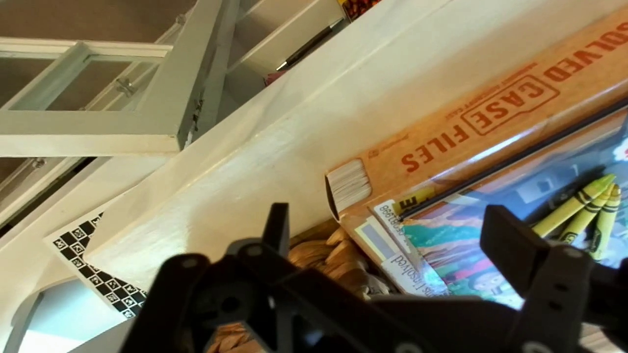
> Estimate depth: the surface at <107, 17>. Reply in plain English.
About 115.3 centimetres.
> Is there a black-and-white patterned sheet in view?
Yes.
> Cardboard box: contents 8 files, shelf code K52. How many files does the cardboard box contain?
The cardboard box contains 8 files.
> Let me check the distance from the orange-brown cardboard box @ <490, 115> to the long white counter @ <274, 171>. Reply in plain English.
14.8 centimetres or so.
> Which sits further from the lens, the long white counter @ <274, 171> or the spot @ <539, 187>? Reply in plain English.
That's the long white counter.
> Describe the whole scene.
A black gripper is at the bottom of a tilted view of a pale, glossy surface. An orange-brown cardboard box with red printing lies on it, beside a colorful item with a few yellow-green crayons on top. White-framed glass panels and a black-and-white patterned marker sheet are on the left.
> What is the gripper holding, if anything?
Nothing that can be seen.
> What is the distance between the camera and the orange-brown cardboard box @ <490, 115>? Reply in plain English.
Somewhere near 21.7 centimetres.
